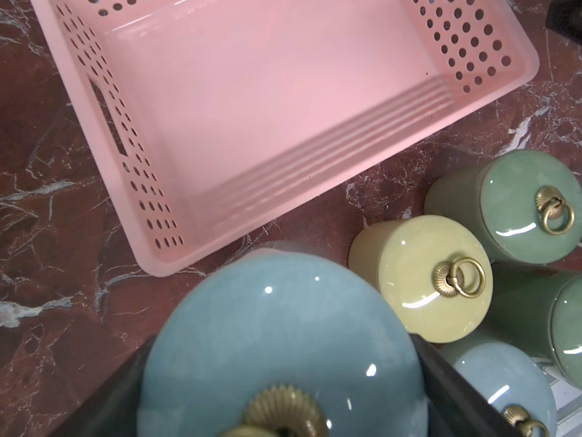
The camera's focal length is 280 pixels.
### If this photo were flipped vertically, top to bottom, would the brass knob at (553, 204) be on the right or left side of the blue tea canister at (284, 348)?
right

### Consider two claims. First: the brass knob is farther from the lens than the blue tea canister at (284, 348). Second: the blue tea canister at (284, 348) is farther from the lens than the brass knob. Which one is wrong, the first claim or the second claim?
the second claim

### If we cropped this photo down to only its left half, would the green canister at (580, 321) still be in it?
no

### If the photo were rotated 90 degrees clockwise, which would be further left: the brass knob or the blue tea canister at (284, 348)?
the blue tea canister

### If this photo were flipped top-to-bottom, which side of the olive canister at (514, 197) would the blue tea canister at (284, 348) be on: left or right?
left

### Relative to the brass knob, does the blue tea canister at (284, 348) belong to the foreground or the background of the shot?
the foreground

